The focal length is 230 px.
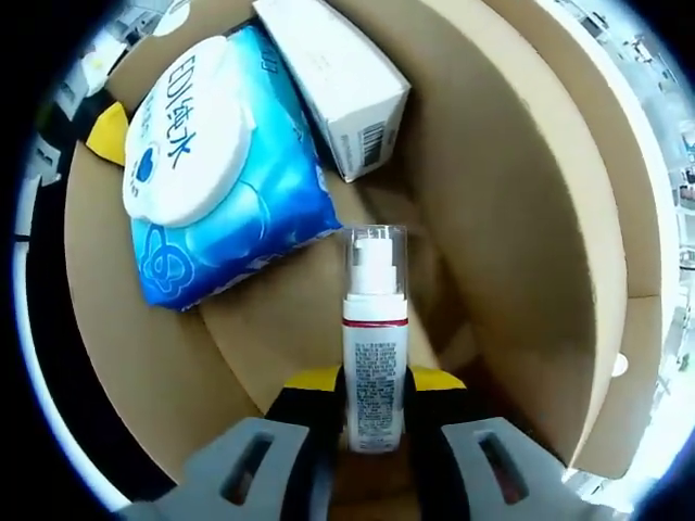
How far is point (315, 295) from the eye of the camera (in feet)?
0.39

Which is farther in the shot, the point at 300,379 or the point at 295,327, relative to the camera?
the point at 295,327

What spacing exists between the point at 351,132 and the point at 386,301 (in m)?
0.07

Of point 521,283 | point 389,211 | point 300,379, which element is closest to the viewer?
point 521,283

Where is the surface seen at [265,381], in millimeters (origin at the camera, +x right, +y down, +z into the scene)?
(-61, 72, 121)

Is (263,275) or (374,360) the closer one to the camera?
(374,360)

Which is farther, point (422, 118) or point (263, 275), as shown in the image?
point (263, 275)

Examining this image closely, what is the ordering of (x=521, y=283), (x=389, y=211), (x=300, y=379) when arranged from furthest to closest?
(x=389, y=211) > (x=300, y=379) > (x=521, y=283)

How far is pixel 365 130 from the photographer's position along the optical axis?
67 mm

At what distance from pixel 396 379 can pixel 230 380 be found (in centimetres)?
10.4

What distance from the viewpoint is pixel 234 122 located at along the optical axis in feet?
0.18

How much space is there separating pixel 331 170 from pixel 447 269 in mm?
82

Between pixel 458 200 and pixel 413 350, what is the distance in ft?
0.28

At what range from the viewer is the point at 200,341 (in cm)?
10.8

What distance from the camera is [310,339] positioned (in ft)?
0.40

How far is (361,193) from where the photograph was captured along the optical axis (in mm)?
116

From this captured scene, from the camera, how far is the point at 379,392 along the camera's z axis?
0.10m

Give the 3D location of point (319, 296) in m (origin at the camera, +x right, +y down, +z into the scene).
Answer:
(-0.023, 0.016, 0.119)

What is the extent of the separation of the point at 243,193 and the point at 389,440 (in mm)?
129

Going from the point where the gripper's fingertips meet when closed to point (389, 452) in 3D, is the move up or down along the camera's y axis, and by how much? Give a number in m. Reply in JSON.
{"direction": "down", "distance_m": 0.048}

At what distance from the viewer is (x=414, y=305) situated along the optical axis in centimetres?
12.0

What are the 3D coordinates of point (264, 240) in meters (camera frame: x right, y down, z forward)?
(-0.034, -0.009, 0.075)

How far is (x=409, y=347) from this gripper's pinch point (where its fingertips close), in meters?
0.02

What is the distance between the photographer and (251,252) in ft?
0.25

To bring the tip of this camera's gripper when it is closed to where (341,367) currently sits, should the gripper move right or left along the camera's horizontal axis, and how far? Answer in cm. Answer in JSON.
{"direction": "left", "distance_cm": 2.2}

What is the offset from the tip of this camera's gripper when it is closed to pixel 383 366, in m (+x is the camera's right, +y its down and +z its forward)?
(-0.002, -0.011, -0.032)

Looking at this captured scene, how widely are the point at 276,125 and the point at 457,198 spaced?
0.07 metres
